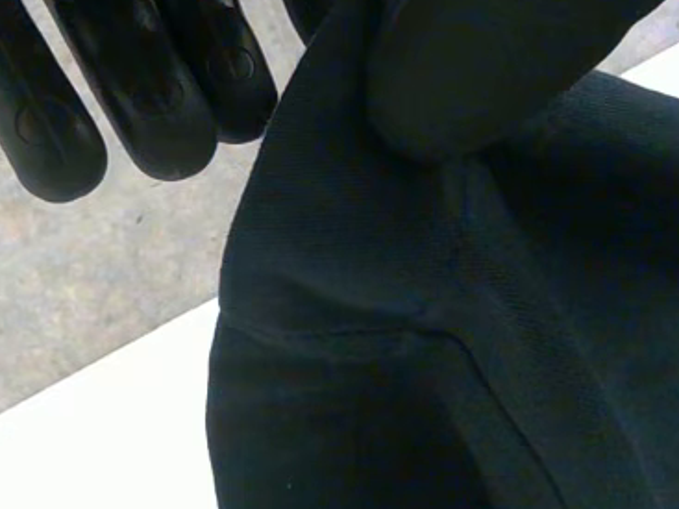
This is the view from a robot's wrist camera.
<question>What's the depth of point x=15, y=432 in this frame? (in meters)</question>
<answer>Somewhere near 0.595 m.</answer>
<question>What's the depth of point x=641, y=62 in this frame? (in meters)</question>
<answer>Somewhere near 0.803 m.</answer>
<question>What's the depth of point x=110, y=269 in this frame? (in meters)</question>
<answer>Somewhere near 0.650 m.</answer>
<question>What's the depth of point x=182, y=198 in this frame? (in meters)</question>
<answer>Somewhere near 0.659 m.</answer>
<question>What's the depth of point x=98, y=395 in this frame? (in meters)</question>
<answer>Somewhere near 0.593 m.</answer>
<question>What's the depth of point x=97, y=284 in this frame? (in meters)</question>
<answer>Somewhere near 0.649 m.</answer>
